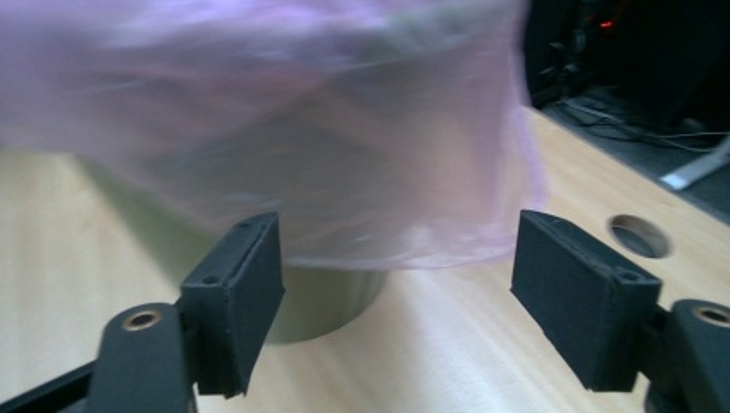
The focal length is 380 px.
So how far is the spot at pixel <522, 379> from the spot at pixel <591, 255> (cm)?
The distance is about 18.7 cm.
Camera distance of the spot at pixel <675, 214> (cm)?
It's 34.1 cm away.
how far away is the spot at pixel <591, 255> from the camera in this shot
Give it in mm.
Close to 75 mm.
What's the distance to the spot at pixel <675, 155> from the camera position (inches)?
The spot at pixel <675, 155> sits about 60.3 in away.
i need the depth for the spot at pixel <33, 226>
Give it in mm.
It's about 284 mm away.
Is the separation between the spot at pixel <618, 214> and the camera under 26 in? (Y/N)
Y
